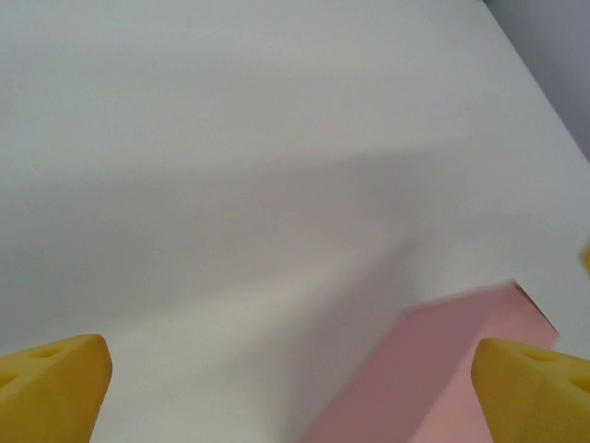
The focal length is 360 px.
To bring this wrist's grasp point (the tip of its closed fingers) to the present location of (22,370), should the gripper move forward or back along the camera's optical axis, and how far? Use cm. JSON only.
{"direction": "back", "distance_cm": 2.1}

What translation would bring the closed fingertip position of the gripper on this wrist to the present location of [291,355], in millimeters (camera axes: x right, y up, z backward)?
(-2, -59, -160)

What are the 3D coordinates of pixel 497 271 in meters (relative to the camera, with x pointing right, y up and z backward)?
(0.211, -0.051, -0.368)

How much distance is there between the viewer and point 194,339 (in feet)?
0.763

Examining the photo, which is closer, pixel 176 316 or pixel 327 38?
pixel 176 316

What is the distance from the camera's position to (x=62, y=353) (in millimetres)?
79

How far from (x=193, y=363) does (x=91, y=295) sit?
0.075m

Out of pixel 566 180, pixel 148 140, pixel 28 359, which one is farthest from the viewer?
pixel 566 180

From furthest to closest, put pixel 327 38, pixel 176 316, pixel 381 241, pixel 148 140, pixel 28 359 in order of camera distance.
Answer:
pixel 327 38
pixel 381 241
pixel 148 140
pixel 176 316
pixel 28 359

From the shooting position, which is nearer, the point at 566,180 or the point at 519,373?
the point at 519,373

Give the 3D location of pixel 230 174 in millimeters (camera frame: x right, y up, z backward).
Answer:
(-50, 38, -293)

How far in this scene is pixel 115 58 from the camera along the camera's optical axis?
11.64 inches

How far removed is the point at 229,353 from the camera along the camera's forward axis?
23.7 cm

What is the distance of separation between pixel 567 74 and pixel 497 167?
309 millimetres

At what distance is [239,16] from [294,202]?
21.7cm

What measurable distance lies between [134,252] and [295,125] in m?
0.187

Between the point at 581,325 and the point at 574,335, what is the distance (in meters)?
0.020

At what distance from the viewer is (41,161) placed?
0.241 m

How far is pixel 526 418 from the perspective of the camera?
0.245 feet

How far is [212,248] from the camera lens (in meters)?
0.262

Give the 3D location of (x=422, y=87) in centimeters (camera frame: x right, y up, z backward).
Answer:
(16.5, 16.9, -45.3)

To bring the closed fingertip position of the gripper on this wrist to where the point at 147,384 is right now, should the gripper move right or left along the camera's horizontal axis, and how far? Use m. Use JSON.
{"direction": "left", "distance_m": 0.087}

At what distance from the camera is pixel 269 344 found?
25.0cm

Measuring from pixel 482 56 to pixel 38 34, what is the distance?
57.2cm

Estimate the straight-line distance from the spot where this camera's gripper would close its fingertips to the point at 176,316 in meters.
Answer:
0.163

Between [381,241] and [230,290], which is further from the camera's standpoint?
[381,241]

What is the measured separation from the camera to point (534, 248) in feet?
1.336
